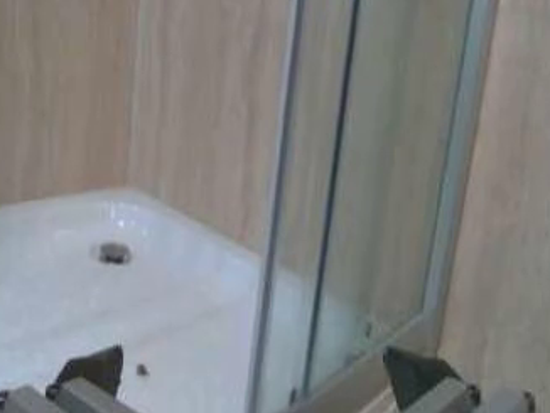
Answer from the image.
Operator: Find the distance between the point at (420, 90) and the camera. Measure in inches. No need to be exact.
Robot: 34 in
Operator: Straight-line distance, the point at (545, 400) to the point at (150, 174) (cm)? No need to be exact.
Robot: 96 cm
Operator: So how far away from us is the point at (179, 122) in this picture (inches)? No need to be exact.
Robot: 53 in
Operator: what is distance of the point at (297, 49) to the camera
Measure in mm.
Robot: 614 mm
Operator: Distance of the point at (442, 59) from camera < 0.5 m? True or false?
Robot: false
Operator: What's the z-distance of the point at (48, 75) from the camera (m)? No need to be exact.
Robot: 1.24 m
